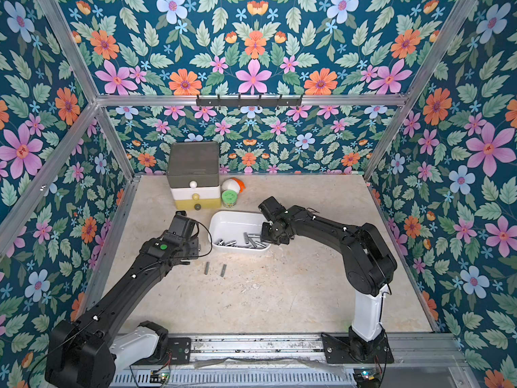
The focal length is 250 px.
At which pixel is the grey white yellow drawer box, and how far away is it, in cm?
(193, 173), 94.2 cm
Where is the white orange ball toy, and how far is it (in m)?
(234, 184), 1.121 m
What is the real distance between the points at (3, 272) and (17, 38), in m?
0.601
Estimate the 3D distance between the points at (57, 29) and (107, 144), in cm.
43.0
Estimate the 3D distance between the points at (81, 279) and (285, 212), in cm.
77.5
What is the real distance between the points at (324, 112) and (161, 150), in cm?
73.3
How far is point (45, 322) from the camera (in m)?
0.740
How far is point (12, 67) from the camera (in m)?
0.628
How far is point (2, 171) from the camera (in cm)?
60.6
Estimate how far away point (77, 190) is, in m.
0.882
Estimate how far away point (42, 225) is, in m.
0.731
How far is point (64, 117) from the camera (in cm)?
81.6
